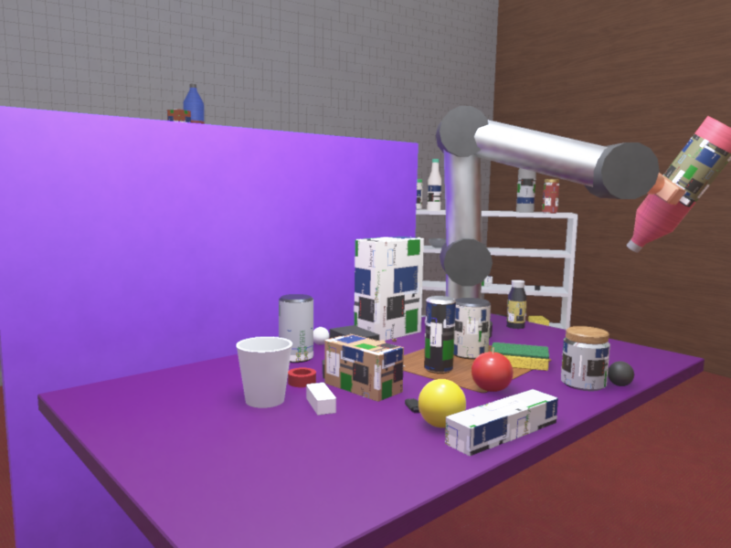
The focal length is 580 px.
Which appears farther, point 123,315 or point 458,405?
point 123,315

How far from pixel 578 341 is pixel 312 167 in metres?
0.800

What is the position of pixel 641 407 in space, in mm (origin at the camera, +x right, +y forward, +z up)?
(1262, 2642, -611)

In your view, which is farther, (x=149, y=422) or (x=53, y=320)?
(x=53, y=320)

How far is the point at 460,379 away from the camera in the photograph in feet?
3.321

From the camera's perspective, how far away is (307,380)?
964mm

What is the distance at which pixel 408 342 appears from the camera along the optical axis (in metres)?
1.256

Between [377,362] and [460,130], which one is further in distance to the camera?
[460,130]

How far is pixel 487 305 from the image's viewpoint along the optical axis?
1122mm

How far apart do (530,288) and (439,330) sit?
1.740 m

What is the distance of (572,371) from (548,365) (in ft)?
0.436

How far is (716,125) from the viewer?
1161mm

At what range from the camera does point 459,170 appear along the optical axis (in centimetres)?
122.6

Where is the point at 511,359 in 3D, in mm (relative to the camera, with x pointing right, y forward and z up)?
(272, 1080, -159)

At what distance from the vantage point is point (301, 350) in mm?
1090

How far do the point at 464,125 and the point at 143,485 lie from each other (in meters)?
0.894

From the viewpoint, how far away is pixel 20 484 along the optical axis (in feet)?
3.629
